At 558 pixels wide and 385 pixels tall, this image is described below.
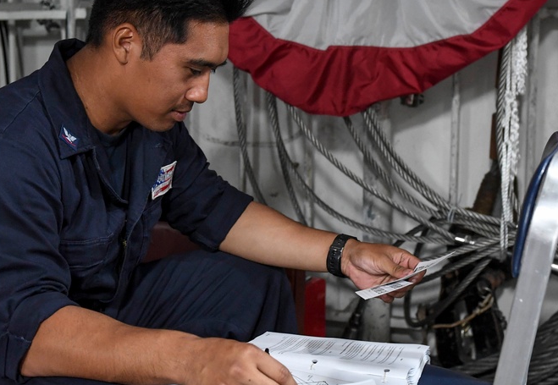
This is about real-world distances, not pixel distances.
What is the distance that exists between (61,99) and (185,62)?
8.4 inches

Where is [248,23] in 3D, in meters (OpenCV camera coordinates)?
(-0.08, -0.44, 2.18)

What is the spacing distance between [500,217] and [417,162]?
35cm

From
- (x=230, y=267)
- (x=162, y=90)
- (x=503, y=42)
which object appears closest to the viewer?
(x=162, y=90)

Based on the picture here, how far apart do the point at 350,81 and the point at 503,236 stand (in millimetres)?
571

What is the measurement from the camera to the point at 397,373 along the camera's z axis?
3.87 ft

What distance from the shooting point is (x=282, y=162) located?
251cm

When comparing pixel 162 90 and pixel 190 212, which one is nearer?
pixel 162 90

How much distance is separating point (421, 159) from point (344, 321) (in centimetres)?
58

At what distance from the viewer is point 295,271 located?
1.80 m

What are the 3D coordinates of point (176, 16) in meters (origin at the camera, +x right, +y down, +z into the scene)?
(-0.17, -0.29, 1.36)

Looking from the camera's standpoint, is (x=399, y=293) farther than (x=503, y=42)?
No

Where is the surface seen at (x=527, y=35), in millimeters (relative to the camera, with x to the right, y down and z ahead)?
(688, -437, 2293)

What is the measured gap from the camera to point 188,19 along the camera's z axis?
1.37m

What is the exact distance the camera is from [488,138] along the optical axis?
2498 mm

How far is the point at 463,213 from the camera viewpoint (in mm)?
2288

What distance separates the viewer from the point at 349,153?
2.63m

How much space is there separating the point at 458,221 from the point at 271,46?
27.8 inches

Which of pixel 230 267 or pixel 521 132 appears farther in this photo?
pixel 521 132

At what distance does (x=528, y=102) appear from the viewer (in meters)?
2.35

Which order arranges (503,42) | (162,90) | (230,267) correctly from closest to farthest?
(162,90)
(230,267)
(503,42)

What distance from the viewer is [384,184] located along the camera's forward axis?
99.1 inches

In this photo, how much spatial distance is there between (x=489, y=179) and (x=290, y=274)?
90 centimetres
